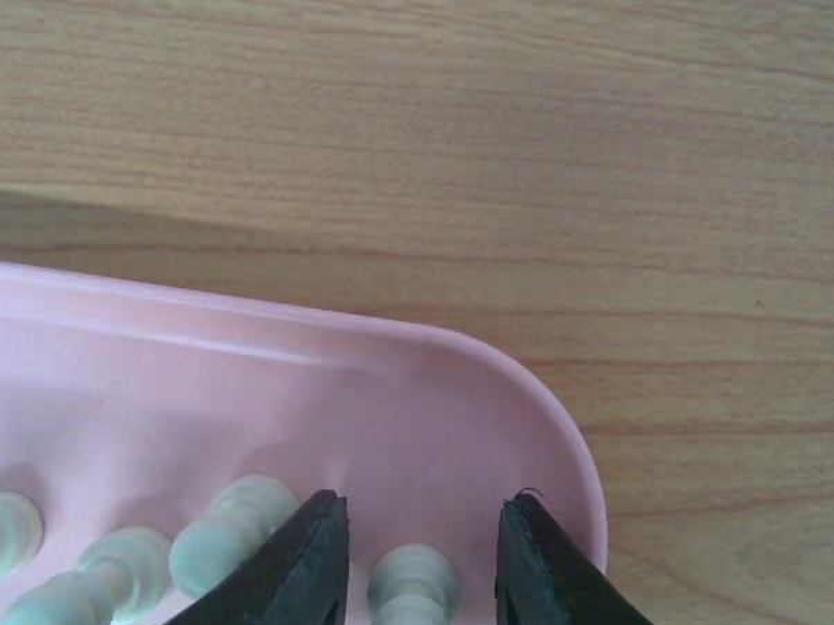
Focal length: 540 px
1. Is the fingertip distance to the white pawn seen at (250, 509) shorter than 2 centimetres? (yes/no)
no
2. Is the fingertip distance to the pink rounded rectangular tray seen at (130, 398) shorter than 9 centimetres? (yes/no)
yes
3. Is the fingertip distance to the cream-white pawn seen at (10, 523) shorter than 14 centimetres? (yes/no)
yes
